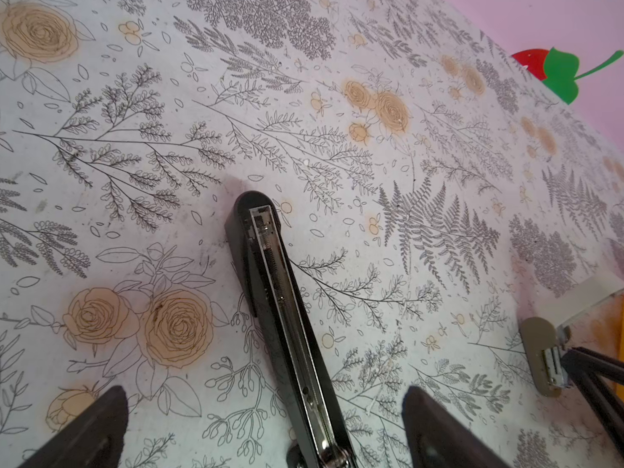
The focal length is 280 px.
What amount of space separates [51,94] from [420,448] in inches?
9.10

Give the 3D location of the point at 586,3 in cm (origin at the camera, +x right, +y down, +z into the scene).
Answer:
(35.9, -28.7, 45.0)

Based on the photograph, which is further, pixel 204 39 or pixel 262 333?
pixel 204 39

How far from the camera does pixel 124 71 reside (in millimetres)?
167

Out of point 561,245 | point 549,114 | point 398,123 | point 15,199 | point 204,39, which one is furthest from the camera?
point 549,114

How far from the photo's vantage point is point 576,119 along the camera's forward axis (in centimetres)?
53.0

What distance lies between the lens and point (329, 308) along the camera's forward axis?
0.200 meters

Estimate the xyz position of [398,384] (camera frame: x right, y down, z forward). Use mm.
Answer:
(60, 101, 213)

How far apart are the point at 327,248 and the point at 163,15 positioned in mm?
199

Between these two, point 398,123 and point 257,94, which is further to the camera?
point 398,123

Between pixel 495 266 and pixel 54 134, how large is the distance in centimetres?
37.4

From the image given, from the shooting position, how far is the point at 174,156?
170 mm

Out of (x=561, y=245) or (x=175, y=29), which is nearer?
(x=175, y=29)

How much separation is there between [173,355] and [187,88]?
16.3 cm

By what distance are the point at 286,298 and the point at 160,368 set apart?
0.075 m

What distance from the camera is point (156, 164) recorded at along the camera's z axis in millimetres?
163

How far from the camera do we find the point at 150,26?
18.5 centimetres

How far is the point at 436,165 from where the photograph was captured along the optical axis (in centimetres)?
30.9

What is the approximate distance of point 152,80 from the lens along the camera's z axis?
17.5 cm

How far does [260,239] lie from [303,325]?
5.0 centimetres

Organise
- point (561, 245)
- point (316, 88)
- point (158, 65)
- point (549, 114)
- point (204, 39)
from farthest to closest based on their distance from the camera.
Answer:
point (549, 114) → point (561, 245) → point (316, 88) → point (204, 39) → point (158, 65)

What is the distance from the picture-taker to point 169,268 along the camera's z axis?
152 mm

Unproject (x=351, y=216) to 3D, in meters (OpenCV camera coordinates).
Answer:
(0.029, -0.012, 0.233)
